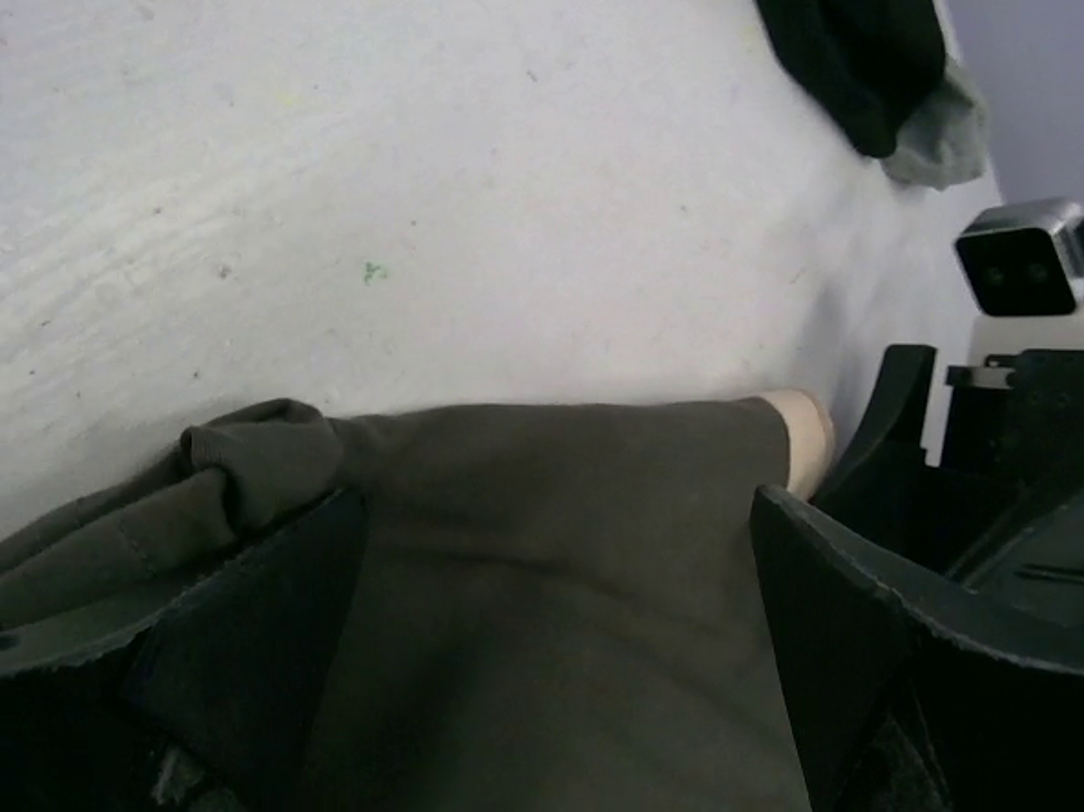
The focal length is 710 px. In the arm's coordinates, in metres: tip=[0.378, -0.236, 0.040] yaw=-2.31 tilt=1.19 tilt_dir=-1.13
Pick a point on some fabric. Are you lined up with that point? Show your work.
Fabric: at (553, 646)
Spot straight below the gripper: (471, 499)
Offset right in the image ≈ 0.026 m
Offset up in the image ≈ -0.036 m
Image right, in the arm's axes = (cos(yaw), sin(yaw)) = (cos(-2.31), sin(-2.31)) = (-0.674, -0.739)
Image up, in the arm's axes = (-sin(yaw), cos(yaw)) = (0.739, -0.674)
Move = offset right × image right + offset up × image up = 0.026 × (-0.674, -0.739) + (-0.036) × (0.739, -0.674) = (-0.044, 0.005) m
Goal = tip + move = (0.378, -0.236) + (-0.044, 0.005) = (0.334, -0.231) m
Distance to move = √((-0.044)² + 0.005²) = 0.044 m
Lined up (within 0.02 m)? 0.044 ≥ 0.02, so no
